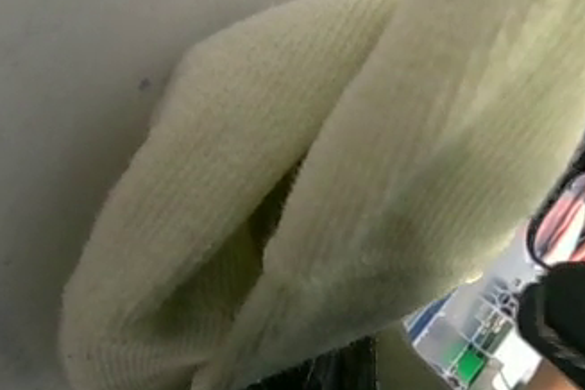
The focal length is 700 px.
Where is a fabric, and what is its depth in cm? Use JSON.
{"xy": [347, 151], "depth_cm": 5.9}
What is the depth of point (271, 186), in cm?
6.5
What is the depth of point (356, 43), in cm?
6.2
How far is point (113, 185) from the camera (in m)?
0.071
